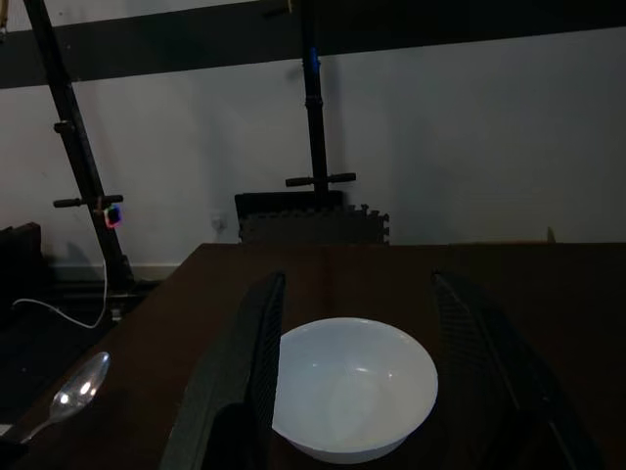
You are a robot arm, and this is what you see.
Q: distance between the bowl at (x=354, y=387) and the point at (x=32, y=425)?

26.2 centimeters

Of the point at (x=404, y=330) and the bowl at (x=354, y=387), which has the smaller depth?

The bowl at (x=354, y=387)

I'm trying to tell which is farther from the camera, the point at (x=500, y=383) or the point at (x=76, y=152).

The point at (x=76, y=152)

